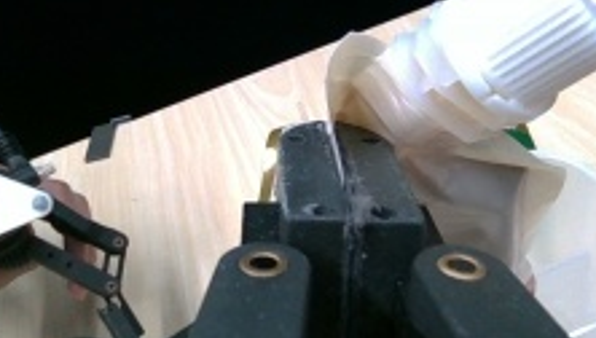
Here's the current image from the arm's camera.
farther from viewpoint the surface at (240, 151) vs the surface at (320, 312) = The surface at (240, 151)
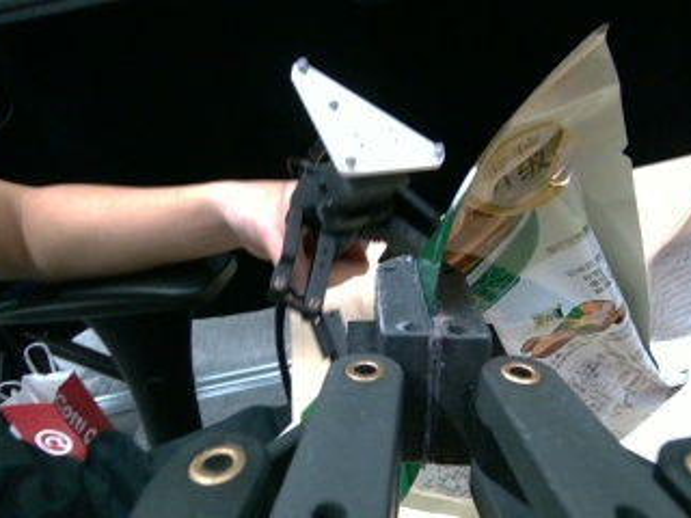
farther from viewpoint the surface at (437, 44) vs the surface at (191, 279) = The surface at (437, 44)
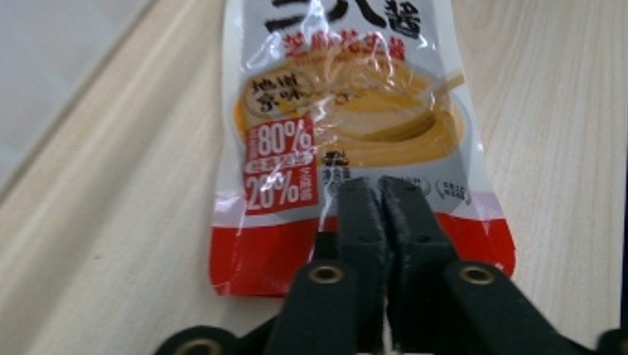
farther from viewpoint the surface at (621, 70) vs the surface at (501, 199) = The surface at (621, 70)
